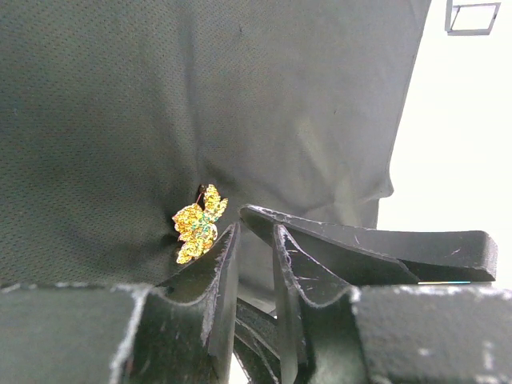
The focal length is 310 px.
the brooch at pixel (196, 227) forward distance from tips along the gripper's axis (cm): 0.8
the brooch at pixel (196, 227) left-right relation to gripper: left
